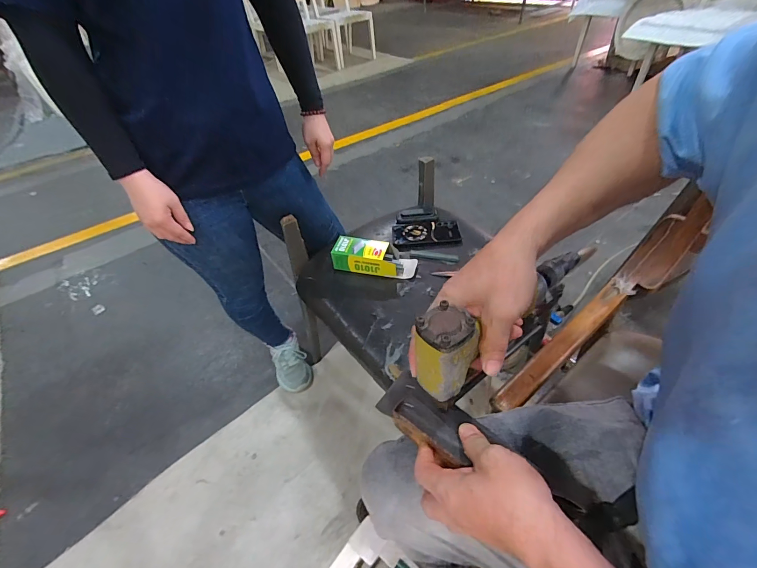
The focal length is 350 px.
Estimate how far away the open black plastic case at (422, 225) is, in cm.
89.8
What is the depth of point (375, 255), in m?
0.766
